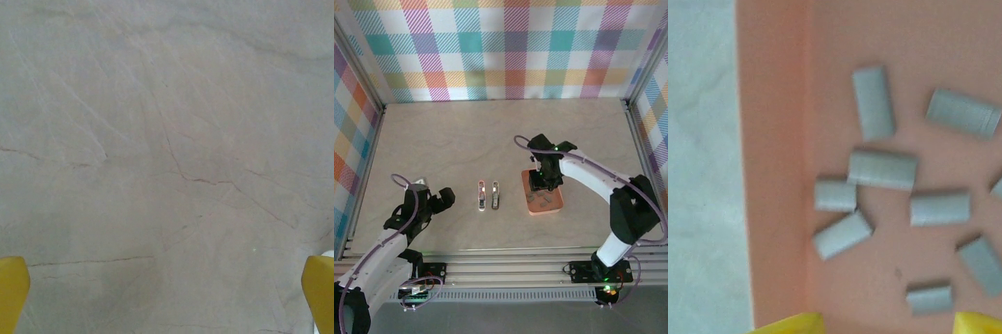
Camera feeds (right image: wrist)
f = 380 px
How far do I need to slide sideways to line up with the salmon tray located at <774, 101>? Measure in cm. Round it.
Left: 4cm
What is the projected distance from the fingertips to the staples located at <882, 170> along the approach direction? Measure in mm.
About 78mm
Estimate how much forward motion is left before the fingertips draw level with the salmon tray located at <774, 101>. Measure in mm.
About 84mm
